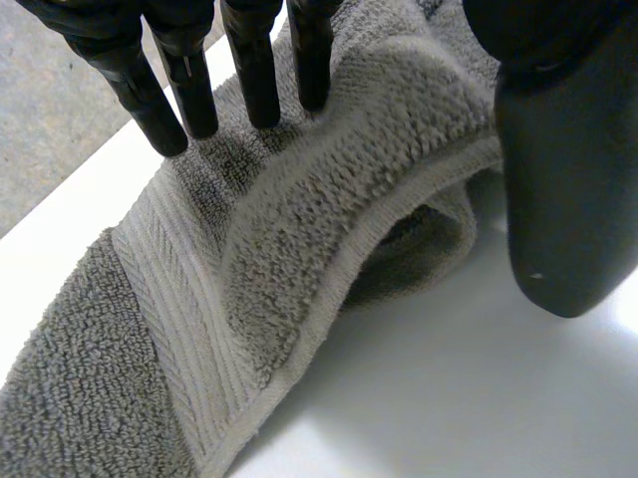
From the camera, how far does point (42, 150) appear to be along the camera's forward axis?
561 mm

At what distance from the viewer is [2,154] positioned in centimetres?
53.9

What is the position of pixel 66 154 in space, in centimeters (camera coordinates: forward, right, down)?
(57.8, -37.8, -13.1)

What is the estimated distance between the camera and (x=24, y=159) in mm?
553

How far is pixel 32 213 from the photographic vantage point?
56.6 centimetres

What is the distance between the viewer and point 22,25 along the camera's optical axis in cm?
50.7

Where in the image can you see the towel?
(300, 220)

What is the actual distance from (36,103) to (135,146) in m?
0.155

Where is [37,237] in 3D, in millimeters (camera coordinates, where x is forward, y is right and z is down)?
(497, -362, -6)

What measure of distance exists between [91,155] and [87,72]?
0.391 feet

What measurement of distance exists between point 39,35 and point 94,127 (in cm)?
12.8

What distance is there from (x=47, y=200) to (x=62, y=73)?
18.2 centimetres

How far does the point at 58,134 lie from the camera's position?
0.565 meters

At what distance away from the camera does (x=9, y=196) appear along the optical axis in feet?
1.830

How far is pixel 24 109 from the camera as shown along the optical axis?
53.4 cm
